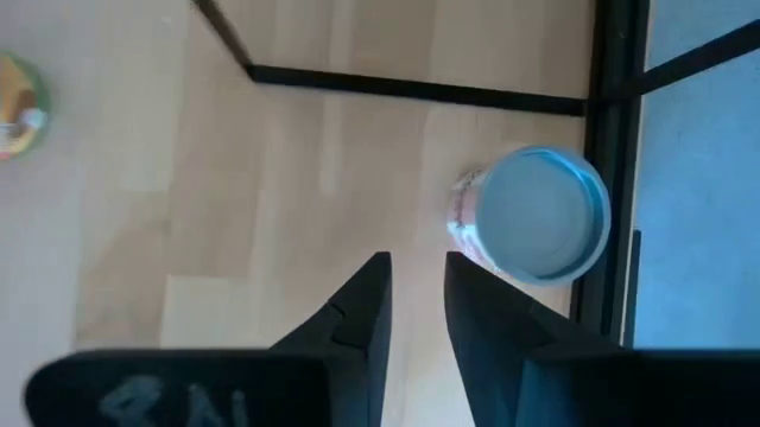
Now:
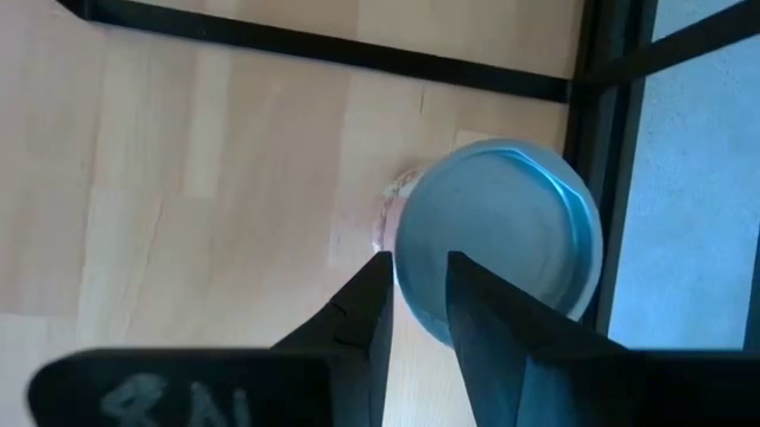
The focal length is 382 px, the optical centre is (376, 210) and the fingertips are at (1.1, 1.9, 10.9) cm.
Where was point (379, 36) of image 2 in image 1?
[447, 78]
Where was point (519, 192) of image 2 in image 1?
[552, 179]
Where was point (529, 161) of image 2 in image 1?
[559, 159]
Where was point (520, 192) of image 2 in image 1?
[553, 179]
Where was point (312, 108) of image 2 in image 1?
[402, 131]
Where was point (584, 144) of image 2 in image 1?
[599, 145]
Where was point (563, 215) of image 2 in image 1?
[583, 196]
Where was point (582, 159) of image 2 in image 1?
[597, 156]
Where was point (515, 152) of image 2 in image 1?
[549, 154]
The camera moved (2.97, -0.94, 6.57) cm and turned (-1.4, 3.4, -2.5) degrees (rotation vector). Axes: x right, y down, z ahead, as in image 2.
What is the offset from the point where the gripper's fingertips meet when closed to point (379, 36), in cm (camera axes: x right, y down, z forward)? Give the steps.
Match in image 1: (447, 78)
Lens distortion: small
Without the rotation = (447, 78) rotated by (1.4, -3.4, 2.5) degrees = (430, 72)
Parallax in x = 430 − 379 = 51 px
Pixels from centre = 430 − 376 = 54 px
Depth = (focal length × move right − pixels from centre × move ahead) ÷ parallax = (382 × 2.97 − 54 × 6.57) ÷ 51 = (1134.54 − 354.78) ÷ 51 = 779.76 ÷ 51 = 15.3 cm
Right of the camera = (x − centre x) × depth ÷ focal length = (379 − 376) × 15.3 ÷ 382 = 0.1 cm
Down from the camera = (y − centre y) × depth ÷ focal length = (36 − 210) × 15.3 ÷ 382 = -7.0 cm
From the fingertips = (right, down, depth) − fingertips = (0.1, -7.0, 15.3) − (1.1, 1.9, 10.9) = (-1.0, -8.9, 4.4) cm
Between the fingers? no
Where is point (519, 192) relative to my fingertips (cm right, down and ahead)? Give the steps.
Match in image 1: (552, 179)
Lens distortion: small, but the shift is too small to rely on once the turn is undone
Depth by eye ≈ 11.4 cm
Right of the camera = (x − centre x) × depth ÷ focal length = (519 − 376) × 11.4 ÷ 382 = 4.3 cm
Down from the camera = (y − centre y) × depth ÷ focal length = (192 − 210) × 11.4 ÷ 382 = -0.5 cm
From the fingertips = (right, down, depth) − fingertips = (4.3, -0.5, 11.4) − (1.1, 1.9, 10.9) = (3.2, -2.4, 0.5) cm
Between the fingers? no
